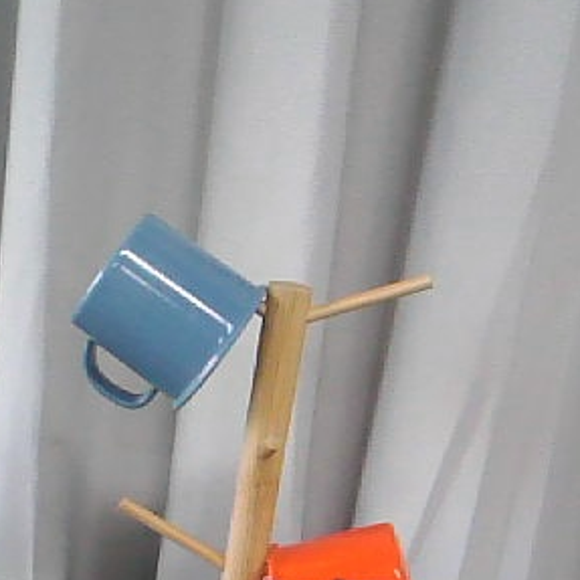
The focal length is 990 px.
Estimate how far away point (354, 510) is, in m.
0.69
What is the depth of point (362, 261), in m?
0.64
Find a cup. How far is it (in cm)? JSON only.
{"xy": [164, 306], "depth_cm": 44.5}
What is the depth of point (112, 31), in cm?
60.5
